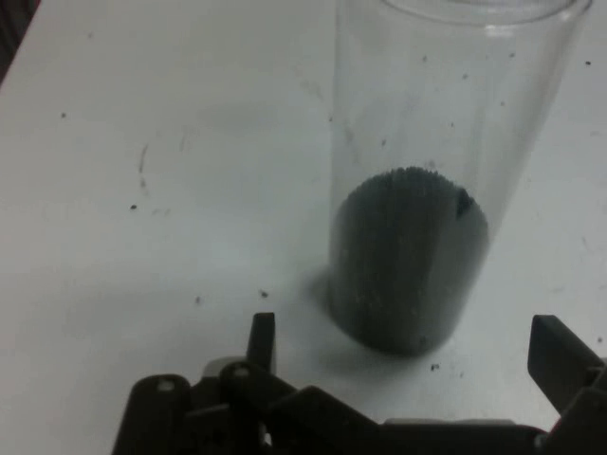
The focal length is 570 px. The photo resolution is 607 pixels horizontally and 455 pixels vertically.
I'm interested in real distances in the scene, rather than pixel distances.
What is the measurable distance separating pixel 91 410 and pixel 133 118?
188 mm

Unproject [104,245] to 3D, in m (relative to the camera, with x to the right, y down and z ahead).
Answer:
(-0.103, 0.009, 0.298)

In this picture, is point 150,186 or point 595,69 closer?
point 150,186

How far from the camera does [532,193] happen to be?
0.315 meters

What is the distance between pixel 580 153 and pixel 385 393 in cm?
19.1

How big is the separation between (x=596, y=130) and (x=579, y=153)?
2.5cm

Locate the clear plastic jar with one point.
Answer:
(417,190)

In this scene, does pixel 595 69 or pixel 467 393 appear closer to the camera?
pixel 467 393

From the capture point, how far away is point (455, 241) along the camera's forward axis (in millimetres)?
206

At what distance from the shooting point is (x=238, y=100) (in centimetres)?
37.0

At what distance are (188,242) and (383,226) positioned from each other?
133 mm

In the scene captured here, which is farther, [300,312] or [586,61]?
[586,61]

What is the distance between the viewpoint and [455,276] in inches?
8.80

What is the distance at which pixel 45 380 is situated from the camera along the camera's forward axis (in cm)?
25.2

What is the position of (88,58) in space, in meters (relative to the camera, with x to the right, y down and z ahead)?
(-0.148, -0.117, 0.400)

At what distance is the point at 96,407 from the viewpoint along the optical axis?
244 millimetres

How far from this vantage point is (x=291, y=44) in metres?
0.406

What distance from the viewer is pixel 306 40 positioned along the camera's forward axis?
40.9 centimetres
